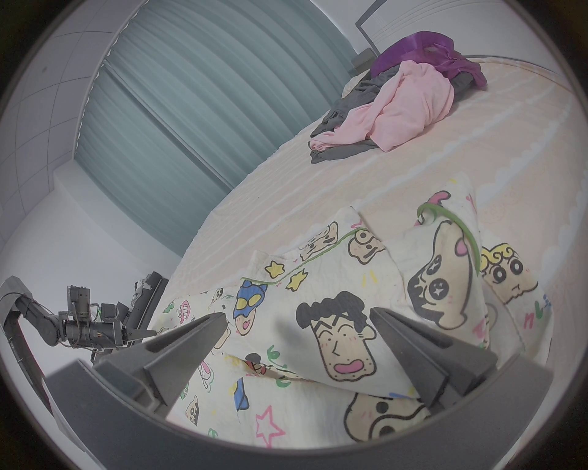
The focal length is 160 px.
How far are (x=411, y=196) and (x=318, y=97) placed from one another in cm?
147.5

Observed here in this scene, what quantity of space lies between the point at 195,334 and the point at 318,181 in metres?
0.279

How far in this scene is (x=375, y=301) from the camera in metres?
0.083

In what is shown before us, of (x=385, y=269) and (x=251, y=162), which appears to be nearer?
(x=385, y=269)

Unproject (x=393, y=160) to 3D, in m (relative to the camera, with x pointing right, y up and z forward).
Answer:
(0.134, 0.100, 0.178)

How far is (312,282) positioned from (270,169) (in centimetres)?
67.8

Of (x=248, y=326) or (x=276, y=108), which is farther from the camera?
(x=276, y=108)

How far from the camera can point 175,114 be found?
3.416ft

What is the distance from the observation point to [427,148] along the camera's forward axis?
147mm

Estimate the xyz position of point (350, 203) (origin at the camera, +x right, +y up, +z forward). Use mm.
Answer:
(69, 38, 183)

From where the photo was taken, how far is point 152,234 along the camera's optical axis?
1869 mm

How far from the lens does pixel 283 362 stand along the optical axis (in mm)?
87

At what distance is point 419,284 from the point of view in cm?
7.2

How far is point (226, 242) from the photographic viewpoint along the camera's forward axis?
0.428 m

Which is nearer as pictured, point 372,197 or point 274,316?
point 274,316

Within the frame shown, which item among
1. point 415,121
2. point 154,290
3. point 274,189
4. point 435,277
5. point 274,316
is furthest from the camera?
point 154,290

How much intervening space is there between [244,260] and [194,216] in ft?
6.045

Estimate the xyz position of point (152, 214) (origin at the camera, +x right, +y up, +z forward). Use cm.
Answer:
(-187.1, 27.5, 167.1)

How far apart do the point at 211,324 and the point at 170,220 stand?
89.75 inches

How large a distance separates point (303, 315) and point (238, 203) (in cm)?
66.7

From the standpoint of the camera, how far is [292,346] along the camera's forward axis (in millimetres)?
92

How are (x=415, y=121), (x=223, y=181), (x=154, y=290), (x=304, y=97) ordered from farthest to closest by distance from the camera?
1. (x=154, y=290)
2. (x=223, y=181)
3. (x=304, y=97)
4. (x=415, y=121)

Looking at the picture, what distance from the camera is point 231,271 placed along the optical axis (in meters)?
0.278
